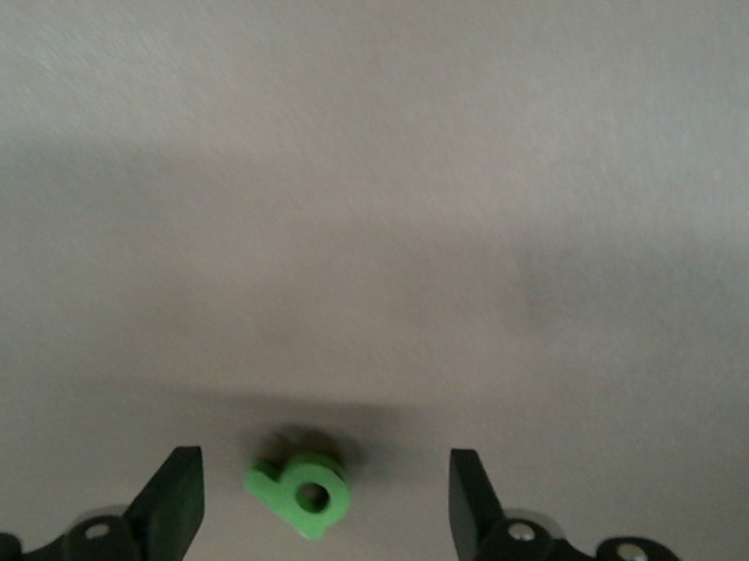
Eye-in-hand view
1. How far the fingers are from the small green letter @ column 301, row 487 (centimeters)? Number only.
1.6
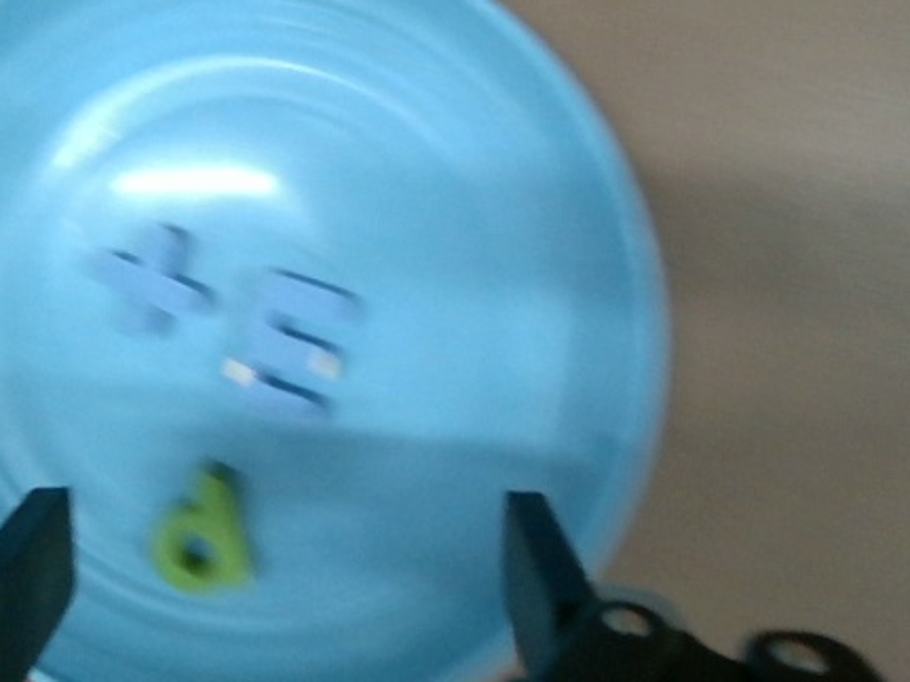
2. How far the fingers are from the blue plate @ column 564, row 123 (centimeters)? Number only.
11.0
